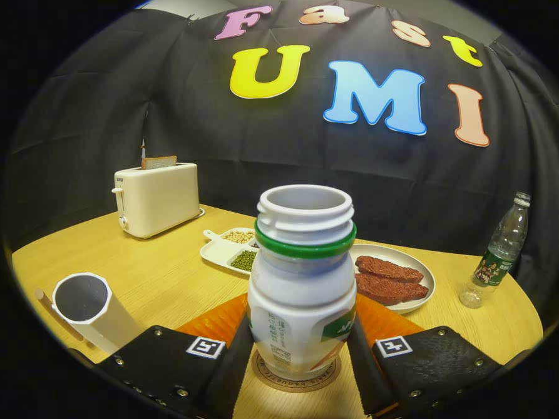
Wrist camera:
Of the orange mat seen at (x=211, y=323) and the wooden table seen at (x=161, y=280), the one nearer the lens is the orange mat.
The distance between the lens and the spot at pixel (x=341, y=282) is 8 centimetres.
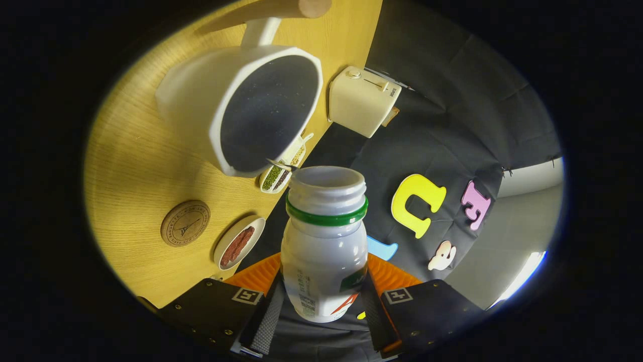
Of the spot at pixel (x=425, y=126) and the white plastic bottle seen at (x=324, y=246), the one nearer the lens is the white plastic bottle seen at (x=324, y=246).
The distance between the lens and the small white dish seen at (x=239, y=242) is 35 centimetres.
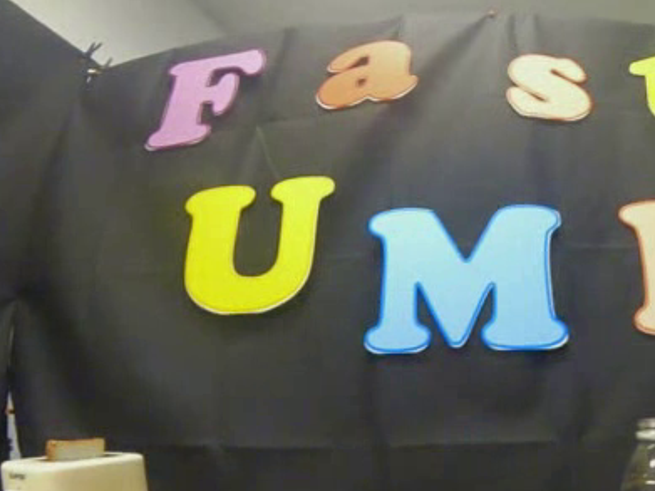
Of the spot at pixel (x=319, y=486) and the spot at pixel (x=577, y=465), the one nearer the lens is the spot at pixel (x=577, y=465).
The distance between the lens and the spot at pixel (x=582, y=64) is 110 centimetres.
